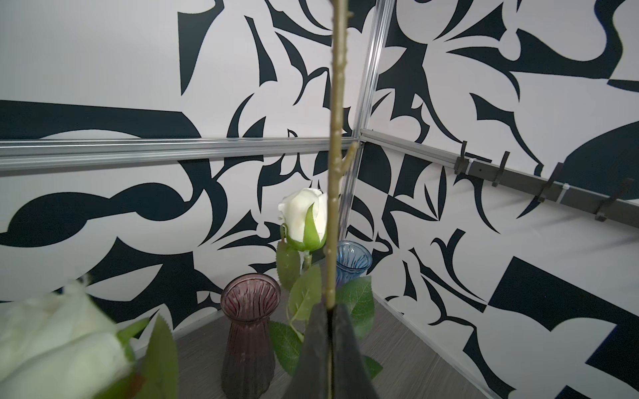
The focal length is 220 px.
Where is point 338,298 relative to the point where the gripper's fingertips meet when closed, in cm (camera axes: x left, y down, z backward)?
(-1.2, 5.5, -14.0)

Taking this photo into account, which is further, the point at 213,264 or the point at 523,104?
the point at 213,264

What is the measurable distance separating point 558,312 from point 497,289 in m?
0.102

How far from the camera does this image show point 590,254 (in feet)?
1.346

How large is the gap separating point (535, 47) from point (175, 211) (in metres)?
0.771

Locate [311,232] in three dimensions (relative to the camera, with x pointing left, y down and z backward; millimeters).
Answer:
(14, 35, -200)

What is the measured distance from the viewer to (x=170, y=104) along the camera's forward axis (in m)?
0.384

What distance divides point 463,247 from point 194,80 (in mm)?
682

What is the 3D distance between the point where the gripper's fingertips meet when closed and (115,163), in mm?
419

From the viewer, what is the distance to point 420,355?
0.567 meters

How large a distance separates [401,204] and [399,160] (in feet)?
0.412

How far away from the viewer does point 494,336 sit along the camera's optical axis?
540 mm

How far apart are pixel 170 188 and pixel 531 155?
0.723 meters

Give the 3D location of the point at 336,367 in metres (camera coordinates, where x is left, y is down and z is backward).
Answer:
(-0.003, 0.046, -0.062)

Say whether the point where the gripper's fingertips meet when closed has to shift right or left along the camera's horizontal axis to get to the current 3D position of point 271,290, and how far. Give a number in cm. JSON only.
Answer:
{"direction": "left", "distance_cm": 10.2}

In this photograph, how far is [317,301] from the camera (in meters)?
0.195

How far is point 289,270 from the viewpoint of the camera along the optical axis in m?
0.217

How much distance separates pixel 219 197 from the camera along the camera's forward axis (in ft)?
1.670

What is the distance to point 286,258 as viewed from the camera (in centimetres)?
21.7

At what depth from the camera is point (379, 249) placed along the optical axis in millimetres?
755

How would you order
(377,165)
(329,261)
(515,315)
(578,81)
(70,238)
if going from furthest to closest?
(377,165) > (515,315) > (578,81) > (70,238) > (329,261)

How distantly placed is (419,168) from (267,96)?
0.431 metres

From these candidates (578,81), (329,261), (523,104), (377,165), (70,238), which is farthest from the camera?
(377,165)

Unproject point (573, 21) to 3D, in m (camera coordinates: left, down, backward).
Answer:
(-0.430, -0.277, -0.387)

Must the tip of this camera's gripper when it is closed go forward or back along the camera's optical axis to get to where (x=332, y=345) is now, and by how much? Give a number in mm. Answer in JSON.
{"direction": "back", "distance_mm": 20}

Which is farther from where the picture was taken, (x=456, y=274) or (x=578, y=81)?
(x=456, y=274)
